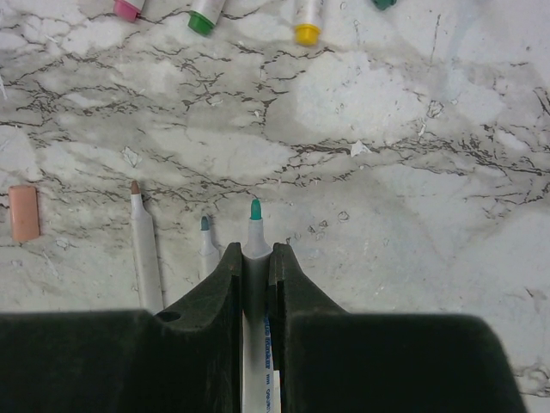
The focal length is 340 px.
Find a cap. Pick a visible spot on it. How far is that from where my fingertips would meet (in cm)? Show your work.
Where the fingertips would meet: at (261, 249), depth ≈ 14.9 cm
Cap: at (199, 23), depth ≈ 15.9 cm
Ahead = object depth - fingertip depth = 15.9 - 14.9 = 1.0 cm
Right of the fingertips ≈ -3.0 cm
Down from the fingertips ≈ -10.6 cm
Total distance = √(ahead² + right² + down²) = √(1.0² + (-3.0)² + (-10.6)²) = 11.1 cm
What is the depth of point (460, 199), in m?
0.18
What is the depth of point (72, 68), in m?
0.17
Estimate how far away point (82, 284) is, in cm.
20.4
